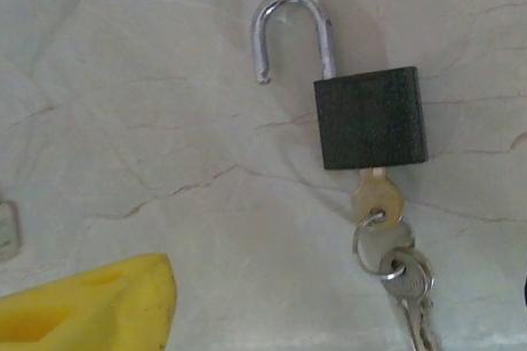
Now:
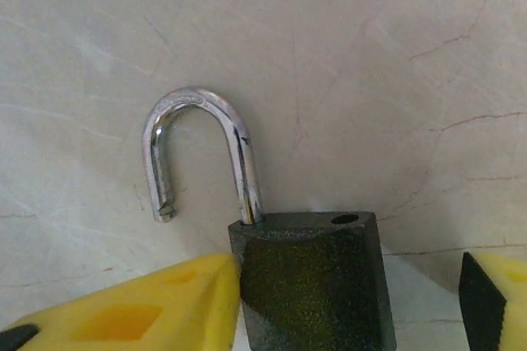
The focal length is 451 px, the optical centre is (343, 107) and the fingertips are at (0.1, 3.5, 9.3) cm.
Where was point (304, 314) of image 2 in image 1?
[371, 129]
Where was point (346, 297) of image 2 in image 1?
[401, 114]
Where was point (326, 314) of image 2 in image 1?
[386, 127]
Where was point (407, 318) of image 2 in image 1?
[446, 149]
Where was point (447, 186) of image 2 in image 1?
[480, 54]
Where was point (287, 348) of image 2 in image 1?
[356, 156]
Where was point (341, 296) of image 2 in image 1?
[397, 113]
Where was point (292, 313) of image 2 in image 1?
[361, 130]
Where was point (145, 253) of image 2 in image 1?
[262, 104]
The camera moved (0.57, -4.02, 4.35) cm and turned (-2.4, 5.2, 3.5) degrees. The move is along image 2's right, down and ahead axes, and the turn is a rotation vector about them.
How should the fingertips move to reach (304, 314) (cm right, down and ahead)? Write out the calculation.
Same point in image 1: (371, 129)
Lens distortion: small
Without the rotation = (371, 129) rotated by (2.4, -5.2, -3.5) degrees = (331, 110)
Parallax in y = 110 − 314 = -204 px
Pixels from centre = 110 − 107 = 3 px
Depth = (focal length × move down − pixels from centre × move ahead) ÷ parallax = (451 × (-4.02) − 3 × 4.35) ÷ (-204) = (-1813.02 − 13.05) ÷ (-204) = -1826.07 ÷ (-204) = 9.0 cm
Right of the camera = (x − centre x) × depth ÷ focal length = (304 − 343) × 9.0 ÷ 451 = -0.8 cm
Down from the camera = (y − centre y) × depth ÷ focal length = (314 − 107) × 9.0 ÷ 451 = 4.1 cm
Offset = (right, down, depth) − fingertips = (-0.8, 4.1, 9.0) − (0.1, 3.5, 9.3) = (-0.9, 0.6, -0.3) cm
Is that point where the fingertips would close? yes
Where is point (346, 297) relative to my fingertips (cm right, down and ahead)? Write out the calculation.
Same point in image 1: (401, 114)
Lens distortion: small
Without the rotation = (401, 114) rotated by (2.4, -5.2, -3.5) degrees = (360, 93)
Parallax in y = 93 − 297 = -204 px
Pixels from centre = 93 − 107 = -14 px
Depth = (focal length × move down − pixels from centre × move ahead) ÷ parallax = (451 × (-4.02) − (-14) × 4.35) ÷ (-204) = (-1813.02 − (-60.9)) ÷ (-204) = -1752.12 ÷ (-204) = 8.6 cm
Right of the camera = (x − centre x) × depth ÷ focal length = (346 − 343) × 8.6 ÷ 451 = 0.1 cm
Down from the camera = (y − centre y) × depth ÷ focal length = (297 − 107) × 8.6 ÷ 451 = 3.6 cm
Offset = (right, down, depth) − fingertips = (0.1, 3.6, 8.6) − (0.1, 3.5, 9.3) = (0.0, 0.1, -0.7) cm
Is that point where the fingertips would close? yes
